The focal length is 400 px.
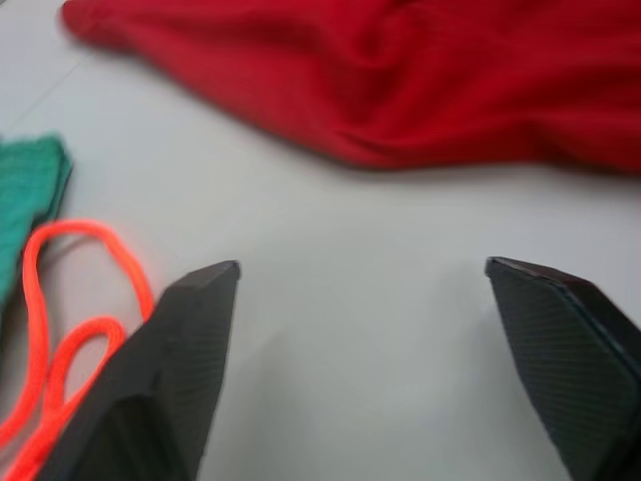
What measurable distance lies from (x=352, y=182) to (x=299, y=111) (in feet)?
0.120

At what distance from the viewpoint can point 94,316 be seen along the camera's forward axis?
135mm

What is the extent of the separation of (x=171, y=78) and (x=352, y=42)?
11.4 centimetres

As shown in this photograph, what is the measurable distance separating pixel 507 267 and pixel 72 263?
0.496ft

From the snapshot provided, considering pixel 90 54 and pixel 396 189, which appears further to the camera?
pixel 90 54

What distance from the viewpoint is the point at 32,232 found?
0.489 ft

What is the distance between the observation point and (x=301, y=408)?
10.8 cm

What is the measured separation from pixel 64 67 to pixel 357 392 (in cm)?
27.7

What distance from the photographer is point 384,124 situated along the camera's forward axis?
14.0 cm

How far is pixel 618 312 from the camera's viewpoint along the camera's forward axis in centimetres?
6.5

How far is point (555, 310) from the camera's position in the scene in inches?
2.81

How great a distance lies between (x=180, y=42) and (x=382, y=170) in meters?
0.134

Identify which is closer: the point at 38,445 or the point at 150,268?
the point at 38,445

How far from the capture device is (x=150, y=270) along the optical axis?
139 millimetres

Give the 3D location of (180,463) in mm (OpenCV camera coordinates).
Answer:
(-23, 36, 63)

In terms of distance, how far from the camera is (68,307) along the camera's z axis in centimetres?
13.9

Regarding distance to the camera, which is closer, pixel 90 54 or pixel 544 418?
pixel 544 418

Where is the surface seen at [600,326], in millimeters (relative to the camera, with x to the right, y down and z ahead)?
(45, 14, 62)

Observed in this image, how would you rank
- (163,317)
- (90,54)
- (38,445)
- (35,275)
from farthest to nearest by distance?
(90,54)
(35,275)
(38,445)
(163,317)

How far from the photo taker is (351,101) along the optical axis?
14.8 centimetres

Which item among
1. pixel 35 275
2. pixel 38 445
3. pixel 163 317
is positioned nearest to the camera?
pixel 163 317

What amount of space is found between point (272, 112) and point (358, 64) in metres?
0.039

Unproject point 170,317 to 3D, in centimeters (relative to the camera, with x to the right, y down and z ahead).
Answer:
(-2.5, 1.3, 6.7)
